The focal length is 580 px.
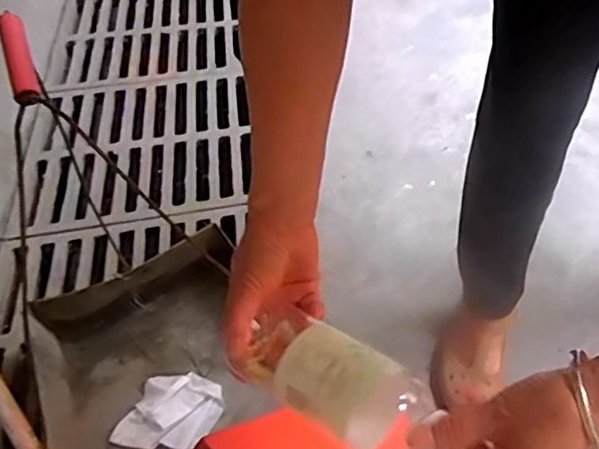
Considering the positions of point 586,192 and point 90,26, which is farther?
point 90,26

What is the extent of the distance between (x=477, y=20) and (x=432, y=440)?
4.295 feet

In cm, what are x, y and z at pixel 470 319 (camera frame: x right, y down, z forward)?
(26.3, 14.7, 87.0)

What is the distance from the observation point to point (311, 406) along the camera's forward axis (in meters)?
0.400

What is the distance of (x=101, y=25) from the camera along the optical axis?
58.62 inches

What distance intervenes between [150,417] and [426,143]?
694 millimetres

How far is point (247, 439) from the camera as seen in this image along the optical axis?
25.39 inches

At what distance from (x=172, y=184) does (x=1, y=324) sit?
1.150ft

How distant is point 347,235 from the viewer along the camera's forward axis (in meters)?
1.021

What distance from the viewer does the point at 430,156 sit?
113.2 centimetres

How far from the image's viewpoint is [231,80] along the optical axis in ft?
4.308

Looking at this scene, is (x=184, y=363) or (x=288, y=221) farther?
(x=184, y=363)

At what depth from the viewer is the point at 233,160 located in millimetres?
1166

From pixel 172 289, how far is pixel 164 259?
7.3cm

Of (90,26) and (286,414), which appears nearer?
(286,414)

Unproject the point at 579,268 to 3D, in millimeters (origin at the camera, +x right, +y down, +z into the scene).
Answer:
(482, 79, 942)

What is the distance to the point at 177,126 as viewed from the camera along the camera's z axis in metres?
1.237

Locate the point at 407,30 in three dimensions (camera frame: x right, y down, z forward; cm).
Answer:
(26.7, -48.4, 139.6)

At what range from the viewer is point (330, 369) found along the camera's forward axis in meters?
0.398

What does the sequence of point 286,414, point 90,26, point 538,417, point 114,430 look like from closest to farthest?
1. point 538,417
2. point 286,414
3. point 114,430
4. point 90,26

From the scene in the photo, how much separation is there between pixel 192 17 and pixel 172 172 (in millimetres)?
544

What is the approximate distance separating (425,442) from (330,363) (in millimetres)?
88

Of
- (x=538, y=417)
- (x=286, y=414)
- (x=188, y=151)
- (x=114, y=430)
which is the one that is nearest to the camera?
(x=538, y=417)
